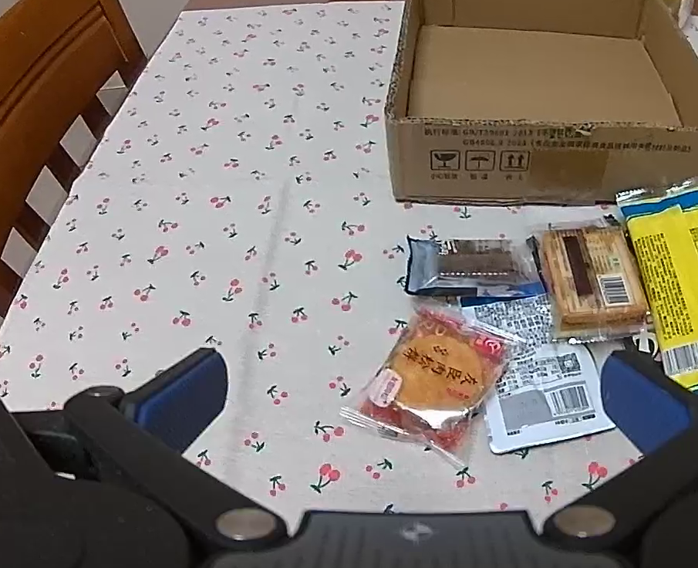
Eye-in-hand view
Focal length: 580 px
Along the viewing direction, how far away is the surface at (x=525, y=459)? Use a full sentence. In this image, the depth of the surface at (x=525, y=459) is roughly 30.5 cm.
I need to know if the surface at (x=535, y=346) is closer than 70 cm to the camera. yes
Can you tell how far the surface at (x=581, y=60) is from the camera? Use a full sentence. The camera is separated from the surface at (x=581, y=60) by 49.9 cm.
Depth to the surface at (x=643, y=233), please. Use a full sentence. From the lens, the surface at (x=643, y=233) is about 35.1 cm away.
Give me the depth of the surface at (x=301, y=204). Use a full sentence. The surface at (x=301, y=204) is at a depth of 43.8 cm.
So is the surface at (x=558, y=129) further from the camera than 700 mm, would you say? no
